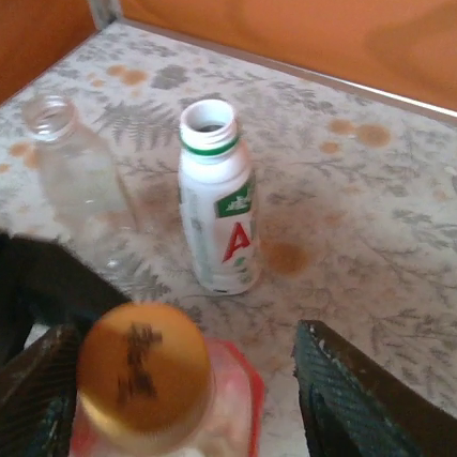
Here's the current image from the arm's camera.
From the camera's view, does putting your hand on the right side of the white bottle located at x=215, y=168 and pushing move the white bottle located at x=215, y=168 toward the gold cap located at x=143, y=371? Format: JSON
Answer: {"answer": "yes"}
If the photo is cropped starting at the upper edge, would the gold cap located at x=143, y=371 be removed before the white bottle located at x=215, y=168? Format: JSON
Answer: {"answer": "no"}
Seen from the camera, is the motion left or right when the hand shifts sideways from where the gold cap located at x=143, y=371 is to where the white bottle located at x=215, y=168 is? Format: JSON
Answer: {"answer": "right"}
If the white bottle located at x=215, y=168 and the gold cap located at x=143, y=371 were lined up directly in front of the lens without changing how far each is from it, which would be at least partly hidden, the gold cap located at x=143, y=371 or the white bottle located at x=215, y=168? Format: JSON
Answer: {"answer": "the white bottle"}
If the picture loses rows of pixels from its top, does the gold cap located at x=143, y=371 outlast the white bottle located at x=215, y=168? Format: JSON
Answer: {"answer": "yes"}
